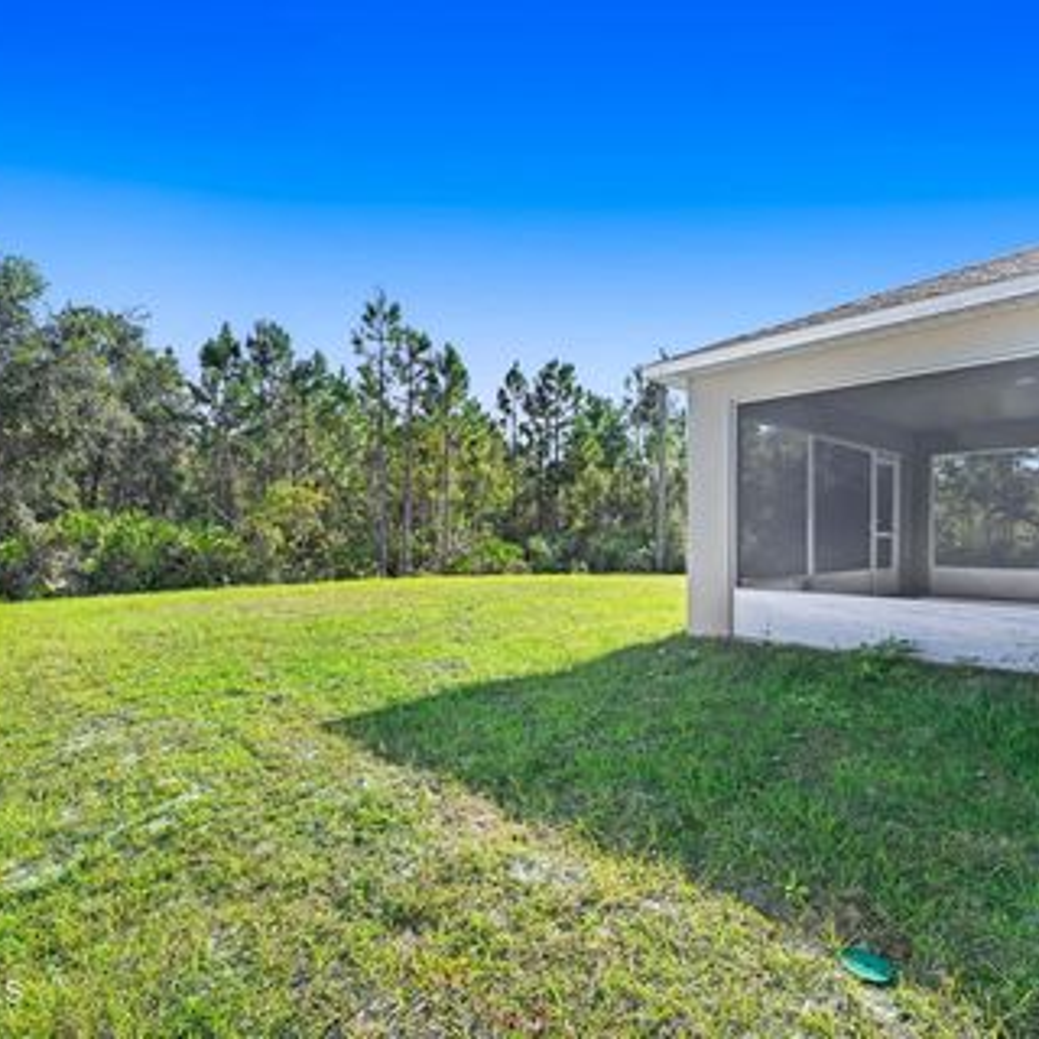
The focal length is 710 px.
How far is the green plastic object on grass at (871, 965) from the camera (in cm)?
205.3
